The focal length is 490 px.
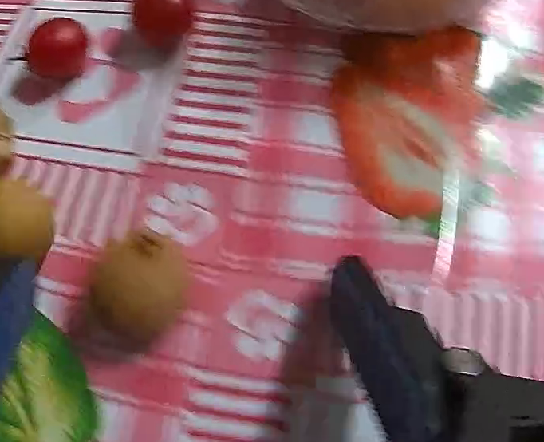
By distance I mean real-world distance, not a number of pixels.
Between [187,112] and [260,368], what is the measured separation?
0.080m

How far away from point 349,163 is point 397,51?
0.162 feet

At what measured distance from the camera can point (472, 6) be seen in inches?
5.76

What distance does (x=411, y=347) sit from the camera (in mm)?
85

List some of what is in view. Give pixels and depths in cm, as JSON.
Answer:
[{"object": "brown fruit", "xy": [139, 287], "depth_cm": 11.0}]

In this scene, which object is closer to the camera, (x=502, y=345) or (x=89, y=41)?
(x=502, y=345)

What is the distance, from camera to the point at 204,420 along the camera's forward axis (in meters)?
0.116

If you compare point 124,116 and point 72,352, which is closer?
point 72,352

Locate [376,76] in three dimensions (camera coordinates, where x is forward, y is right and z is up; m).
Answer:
(0.157, 0.036, 0.047)

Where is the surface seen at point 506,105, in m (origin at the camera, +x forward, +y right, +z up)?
(0.154, 0.083, 0.036)

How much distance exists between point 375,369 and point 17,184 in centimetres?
9.7

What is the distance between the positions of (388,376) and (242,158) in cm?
8.1

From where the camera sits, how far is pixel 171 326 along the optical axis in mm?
125

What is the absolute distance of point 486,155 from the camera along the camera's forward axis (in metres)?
0.147

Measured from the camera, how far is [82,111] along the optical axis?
0.149 meters

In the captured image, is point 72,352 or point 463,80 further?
point 463,80

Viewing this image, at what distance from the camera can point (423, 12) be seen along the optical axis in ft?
0.464

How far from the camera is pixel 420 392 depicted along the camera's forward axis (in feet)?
0.250
